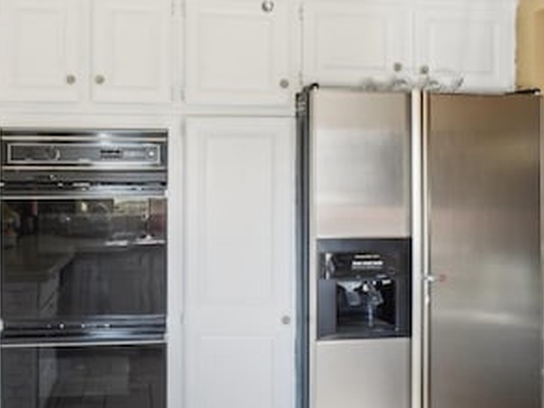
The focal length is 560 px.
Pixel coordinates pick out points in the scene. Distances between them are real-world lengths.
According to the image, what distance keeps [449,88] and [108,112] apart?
4.77 feet

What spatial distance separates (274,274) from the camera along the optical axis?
2321 mm

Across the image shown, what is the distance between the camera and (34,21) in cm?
210

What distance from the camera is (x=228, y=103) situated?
7.48ft

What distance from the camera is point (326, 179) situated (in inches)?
85.6

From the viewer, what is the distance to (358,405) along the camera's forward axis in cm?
224

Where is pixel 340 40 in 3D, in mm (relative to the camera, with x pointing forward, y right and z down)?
(2420, 275, -700)

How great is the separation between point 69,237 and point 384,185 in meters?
1.24

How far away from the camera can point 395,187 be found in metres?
2.25

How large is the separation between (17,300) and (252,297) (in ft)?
3.07

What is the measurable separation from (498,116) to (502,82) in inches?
14.4

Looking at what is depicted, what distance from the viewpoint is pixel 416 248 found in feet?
7.39

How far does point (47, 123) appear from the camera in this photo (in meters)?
2.11

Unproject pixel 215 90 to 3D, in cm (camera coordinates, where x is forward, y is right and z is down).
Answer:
(226, -24, -47)

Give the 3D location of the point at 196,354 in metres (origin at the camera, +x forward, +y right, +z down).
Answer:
(2.25, -0.31, 0.61)

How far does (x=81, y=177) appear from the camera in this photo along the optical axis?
2.10 m

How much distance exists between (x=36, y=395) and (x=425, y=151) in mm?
1781

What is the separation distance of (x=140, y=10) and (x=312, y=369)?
5.17 feet

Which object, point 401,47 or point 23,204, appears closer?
point 23,204
